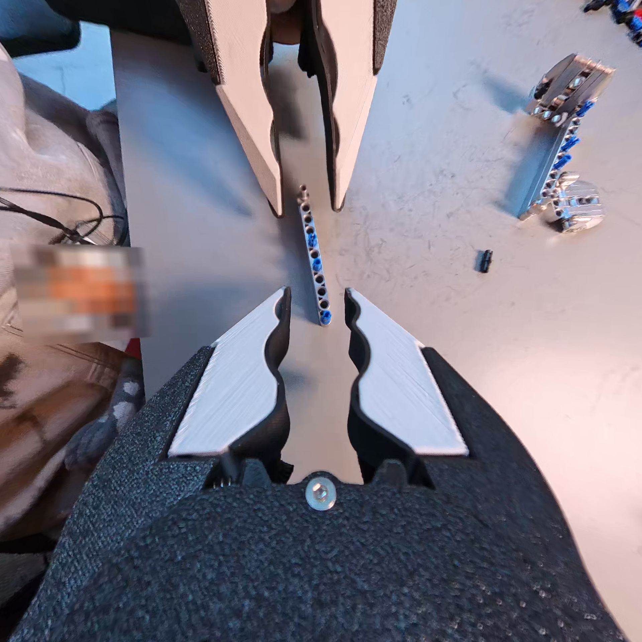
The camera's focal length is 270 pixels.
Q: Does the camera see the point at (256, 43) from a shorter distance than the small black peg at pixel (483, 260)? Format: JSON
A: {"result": true}
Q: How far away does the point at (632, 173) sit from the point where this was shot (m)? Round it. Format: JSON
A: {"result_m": 0.21}
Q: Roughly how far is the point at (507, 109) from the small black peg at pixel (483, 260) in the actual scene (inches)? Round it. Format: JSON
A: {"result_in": 5}
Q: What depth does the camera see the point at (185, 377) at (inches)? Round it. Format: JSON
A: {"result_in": 3}
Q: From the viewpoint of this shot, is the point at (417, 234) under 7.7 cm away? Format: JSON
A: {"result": false}
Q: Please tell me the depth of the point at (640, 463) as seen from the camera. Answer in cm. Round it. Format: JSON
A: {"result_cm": 17}
